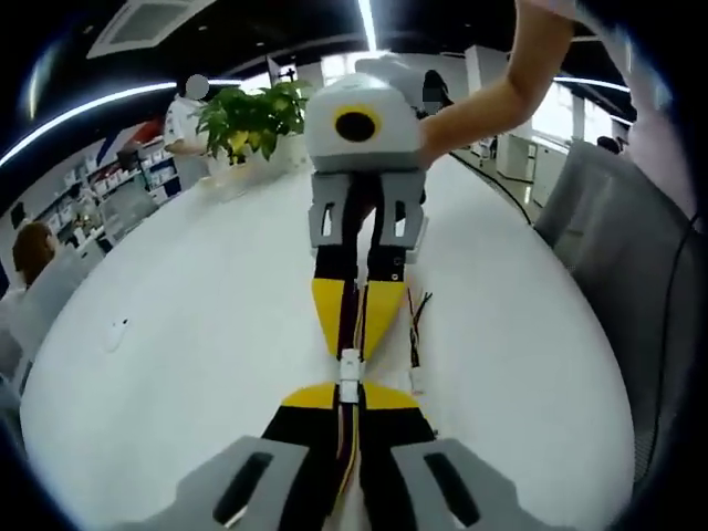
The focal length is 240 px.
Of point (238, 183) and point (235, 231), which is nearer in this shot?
point (235, 231)

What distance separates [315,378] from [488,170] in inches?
158.83

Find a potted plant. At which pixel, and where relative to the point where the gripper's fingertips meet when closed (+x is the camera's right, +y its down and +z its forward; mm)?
(249, 116), offset (-262, -452, 334)

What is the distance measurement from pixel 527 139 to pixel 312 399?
3823mm

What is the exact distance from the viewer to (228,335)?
0.613ft

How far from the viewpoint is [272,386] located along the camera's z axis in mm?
147

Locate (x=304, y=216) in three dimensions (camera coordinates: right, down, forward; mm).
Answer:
(-76, -90, 361)

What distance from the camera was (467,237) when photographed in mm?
265

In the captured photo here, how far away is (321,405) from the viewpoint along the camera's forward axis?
8.5 cm

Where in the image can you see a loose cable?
(414,343)

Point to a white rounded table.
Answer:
(199, 310)

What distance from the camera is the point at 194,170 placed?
3.057 feet

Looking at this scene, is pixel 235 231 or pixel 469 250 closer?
pixel 469 250

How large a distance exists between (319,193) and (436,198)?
0.276 metres

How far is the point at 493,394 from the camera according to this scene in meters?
0.119

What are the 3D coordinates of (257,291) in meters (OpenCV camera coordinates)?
(-0.100, 0.020, 0.231)

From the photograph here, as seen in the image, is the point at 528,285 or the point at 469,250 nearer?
the point at 528,285

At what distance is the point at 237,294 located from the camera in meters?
0.230

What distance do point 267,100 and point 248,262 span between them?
478 millimetres

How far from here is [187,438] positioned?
0.351 feet
